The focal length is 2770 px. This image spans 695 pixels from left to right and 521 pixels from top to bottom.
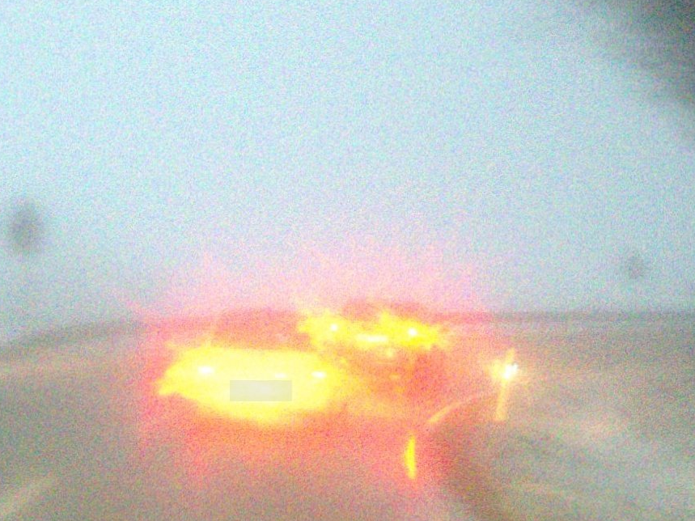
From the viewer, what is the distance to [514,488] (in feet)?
74.0

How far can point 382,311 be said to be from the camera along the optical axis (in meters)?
44.1

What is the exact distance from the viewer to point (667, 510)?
22023 mm

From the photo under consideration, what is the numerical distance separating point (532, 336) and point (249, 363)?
24.7 ft

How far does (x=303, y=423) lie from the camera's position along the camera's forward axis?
97.2ft

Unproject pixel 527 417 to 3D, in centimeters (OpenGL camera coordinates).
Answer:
(234, -203, -3627)

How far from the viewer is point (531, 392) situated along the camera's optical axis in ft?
120

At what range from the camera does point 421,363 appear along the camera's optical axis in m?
44.1

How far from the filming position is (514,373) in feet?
119

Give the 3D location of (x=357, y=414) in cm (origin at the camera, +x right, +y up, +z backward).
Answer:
(11, -163, -2962)

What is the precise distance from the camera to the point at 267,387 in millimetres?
29624

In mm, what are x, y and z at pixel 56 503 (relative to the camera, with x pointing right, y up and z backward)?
(-2108, -1744, -19948)

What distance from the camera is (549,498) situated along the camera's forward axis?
22210 millimetres
